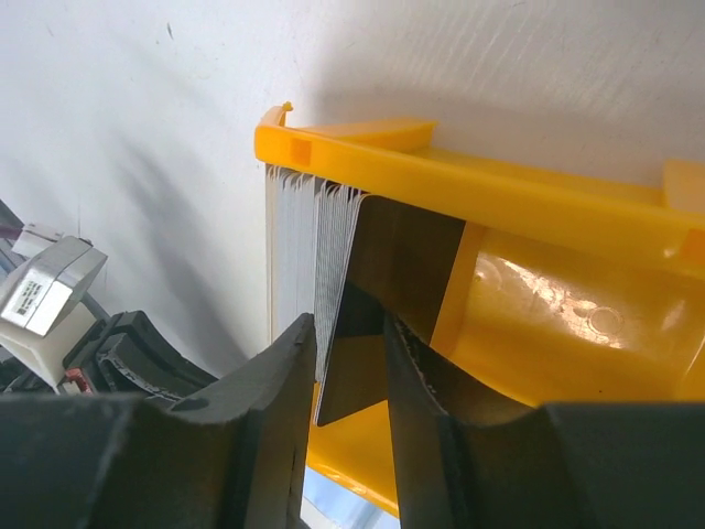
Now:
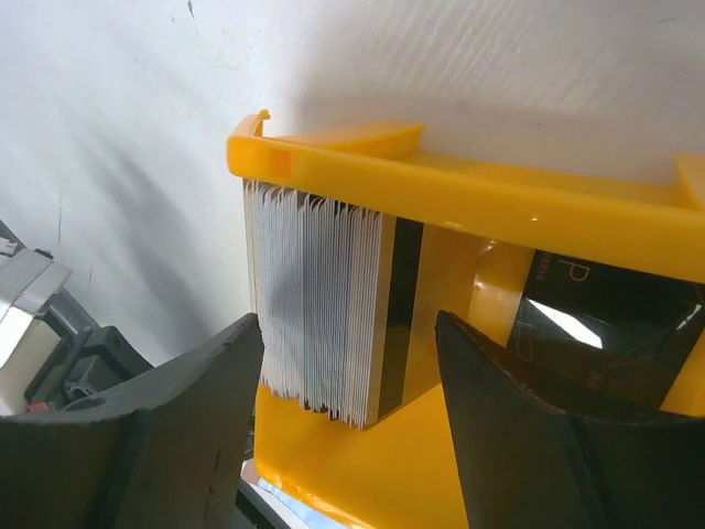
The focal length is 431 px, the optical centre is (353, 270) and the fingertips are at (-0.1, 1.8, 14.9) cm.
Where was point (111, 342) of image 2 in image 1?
[139, 324]
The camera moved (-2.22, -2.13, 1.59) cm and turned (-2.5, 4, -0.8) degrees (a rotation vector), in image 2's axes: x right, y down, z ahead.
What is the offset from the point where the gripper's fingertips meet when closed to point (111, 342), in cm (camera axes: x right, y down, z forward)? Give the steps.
In image 1: (139, 324)
Lens distortion: small
Corrected for the turn = (139, 324) rotated by (2.5, -4, 0.8) degrees = (101, 303)
Parallax in y = 303 − 342 = -39 px
Pixels from centre = 303 − 270 = 33 px
Depth = (focal length × move down − pixels from centre × move ahead) ÷ parallax = (431 × (-2.13) − 33 × 1.59) ÷ (-39) = (-918.03 − 52.47) ÷ (-39) = -970.5 ÷ (-39) = 24.9 cm
Right of the camera = (x − centre x) × depth ÷ focal length = (111 − 353) × 24.9 ÷ 431 = -14.0 cm
Down from the camera = (y − centre y) × depth ÷ focal length = (342 − 270) × 24.9 ÷ 431 = 4.2 cm
Offset = (right, down, depth) − fingertips = (-14.0, 4.2, 24.9) − (-0.1, 1.8, 14.9) = (-13.9, 2.4, 10.0) cm
Between the fingers? no
